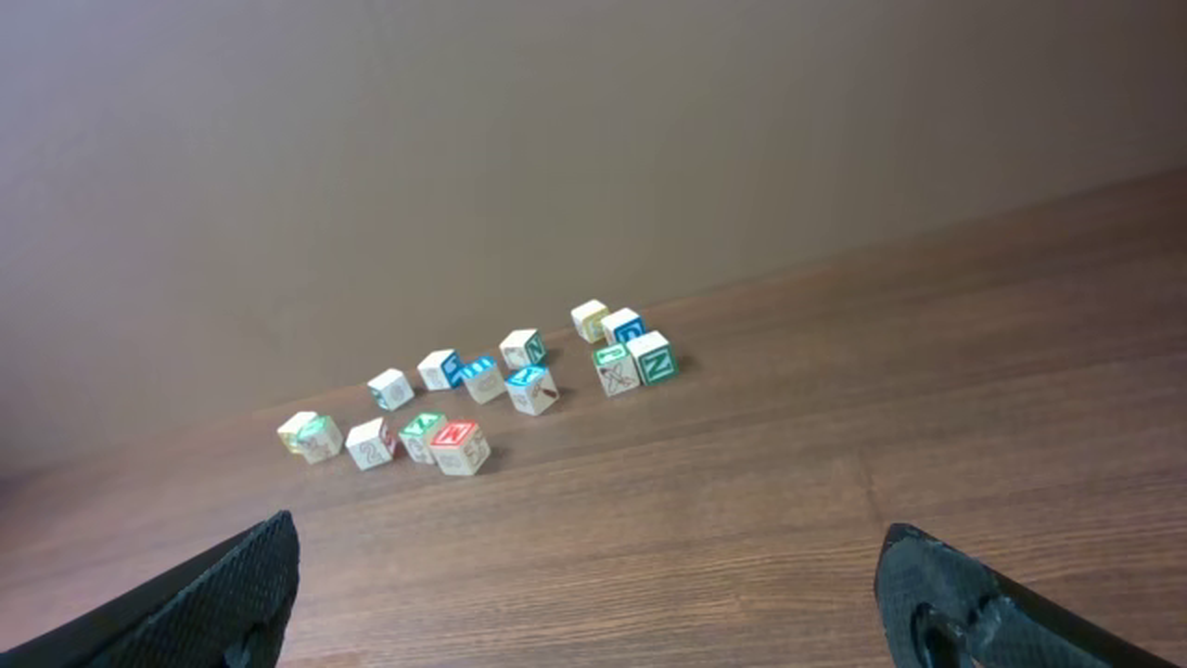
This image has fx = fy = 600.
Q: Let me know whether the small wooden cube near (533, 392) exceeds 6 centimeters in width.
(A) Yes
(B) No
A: (B)
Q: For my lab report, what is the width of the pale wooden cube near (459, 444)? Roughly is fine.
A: 4 centimeters
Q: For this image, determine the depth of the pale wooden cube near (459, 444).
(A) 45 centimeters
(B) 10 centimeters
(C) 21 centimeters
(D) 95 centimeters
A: (A)
